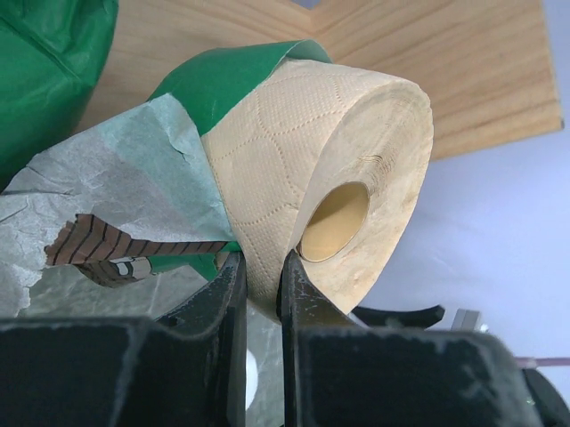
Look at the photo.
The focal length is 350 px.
**Estimate the distance from the camera to point x=565, y=276. (Unit: millimeters) Just the number.**
539

**depth check: point x=173, y=189 vs point x=336, y=227, which is farther**
point x=336, y=227

**Do you think point x=247, y=71 or point x=285, y=281 is closer to the camera?**
point x=285, y=281

